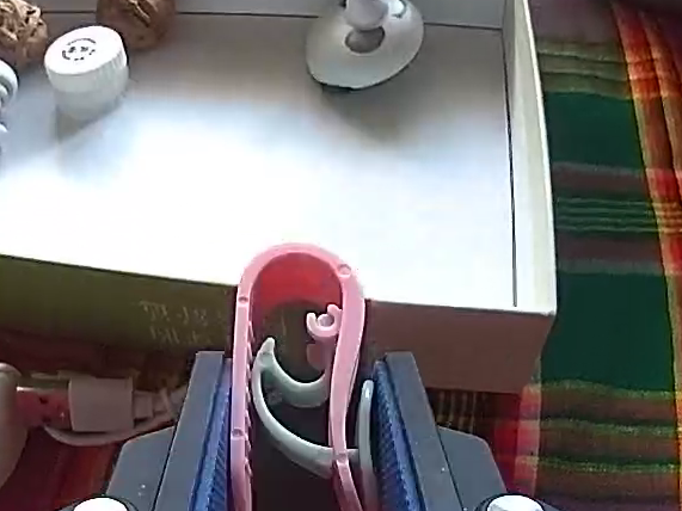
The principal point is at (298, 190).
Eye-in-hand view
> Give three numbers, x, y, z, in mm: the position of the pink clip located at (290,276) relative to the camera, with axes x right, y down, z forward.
(-1, 14, 123)
